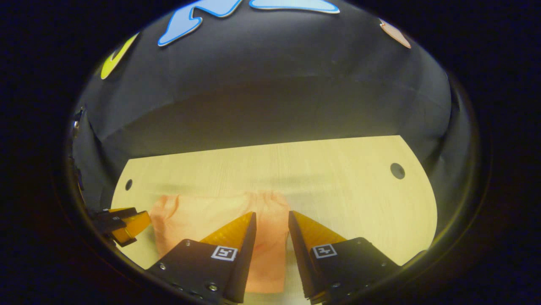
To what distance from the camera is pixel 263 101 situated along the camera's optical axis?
292mm

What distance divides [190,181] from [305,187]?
1.121 feet

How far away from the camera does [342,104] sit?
30.2cm

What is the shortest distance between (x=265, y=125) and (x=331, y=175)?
238mm

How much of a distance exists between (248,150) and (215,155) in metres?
0.12

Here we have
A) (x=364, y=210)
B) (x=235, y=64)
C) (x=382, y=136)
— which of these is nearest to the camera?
(x=235, y=64)

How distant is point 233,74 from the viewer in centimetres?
22.6

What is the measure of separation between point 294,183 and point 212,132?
28.0 cm

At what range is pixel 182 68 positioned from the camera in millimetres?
188

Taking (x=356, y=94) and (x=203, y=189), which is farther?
(x=203, y=189)

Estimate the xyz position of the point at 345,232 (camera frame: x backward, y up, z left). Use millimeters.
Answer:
(-224, -196, -167)

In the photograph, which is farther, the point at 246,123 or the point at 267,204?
the point at 246,123

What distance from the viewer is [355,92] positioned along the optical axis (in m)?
0.27

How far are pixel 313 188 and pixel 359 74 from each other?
0.36 m

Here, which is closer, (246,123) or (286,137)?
(246,123)

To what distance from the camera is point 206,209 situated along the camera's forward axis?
29.2 cm

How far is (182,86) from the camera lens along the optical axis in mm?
226

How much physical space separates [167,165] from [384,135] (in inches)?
34.72

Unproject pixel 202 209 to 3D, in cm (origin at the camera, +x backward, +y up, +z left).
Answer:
(-29.1, -15.6, 17.7)

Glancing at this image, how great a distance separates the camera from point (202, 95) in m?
0.26

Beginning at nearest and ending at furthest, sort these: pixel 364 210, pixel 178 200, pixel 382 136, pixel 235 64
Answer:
1. pixel 235 64
2. pixel 364 210
3. pixel 178 200
4. pixel 382 136

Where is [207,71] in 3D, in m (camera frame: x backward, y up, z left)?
(-0.211, 0.202, 0.135)

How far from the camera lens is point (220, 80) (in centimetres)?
23.3
